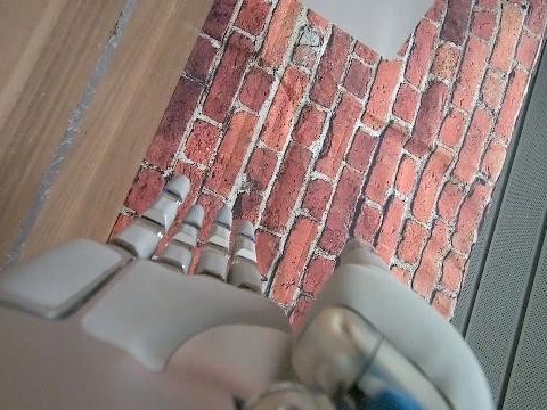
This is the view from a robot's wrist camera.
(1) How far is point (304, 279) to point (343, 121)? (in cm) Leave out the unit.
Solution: 34.4
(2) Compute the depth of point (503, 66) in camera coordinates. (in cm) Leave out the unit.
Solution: 73.6
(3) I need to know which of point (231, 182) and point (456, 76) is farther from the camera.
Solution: point (456, 76)
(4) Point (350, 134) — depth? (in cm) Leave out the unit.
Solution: 61.6
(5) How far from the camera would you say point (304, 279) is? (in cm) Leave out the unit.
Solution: 56.7
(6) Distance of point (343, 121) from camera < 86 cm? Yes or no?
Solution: yes
